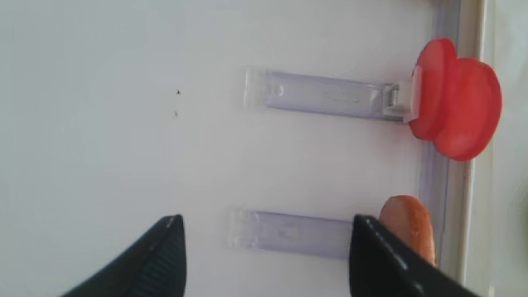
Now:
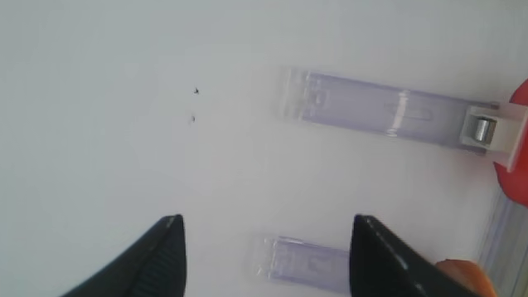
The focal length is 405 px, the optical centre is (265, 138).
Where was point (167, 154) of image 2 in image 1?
[154, 145]
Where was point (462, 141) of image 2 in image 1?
[384, 112]
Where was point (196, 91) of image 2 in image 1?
[178, 92]
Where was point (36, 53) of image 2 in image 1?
[48, 72]
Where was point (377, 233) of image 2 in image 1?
on the gripper
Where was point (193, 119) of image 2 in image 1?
[176, 114]
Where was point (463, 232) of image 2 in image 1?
[400, 189]
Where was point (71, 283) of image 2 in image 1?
[64, 275]
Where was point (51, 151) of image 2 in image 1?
[55, 151]
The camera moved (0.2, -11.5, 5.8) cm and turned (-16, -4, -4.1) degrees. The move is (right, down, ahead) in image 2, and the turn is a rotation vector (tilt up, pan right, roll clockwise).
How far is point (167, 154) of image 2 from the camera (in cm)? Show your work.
Same point in image 1: (154, 145)
Lens distortion: small
With the camera's turn undone = (154, 145) rotated by (16, 4, 4.1) degrees = (184, 23)
Shift in y = 23 - 154 = -131 px
Pixels from centre = 23 - 138 = -115 px
Depth = (focal length * move down - pixels from centre * move ahead) / shift = (405 * (-11.5) - (-115) * 5.8) / (-131) = (-4657.5 - (-667)) / (-131) = -3990.5 / (-131) = 30.5 cm
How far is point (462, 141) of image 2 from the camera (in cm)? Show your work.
Same point in image 1: (384, 112)
Lens distortion: small
With the camera's turn undone = (384, 112) rotated by (16, 4, 4.1) degrees = (429, 2)
Shift in y = 2 - 141 = -139 px
Pixels from centre = 2 - 138 = -136 px
Depth = (focal length * move down - pixels from centre * move ahead) / shift = (405 * (-11.5) - (-136) * 5.8) / (-139) = (-4657.5 - (-788.8)) / (-139) = -3868.7 / (-139) = 27.8 cm
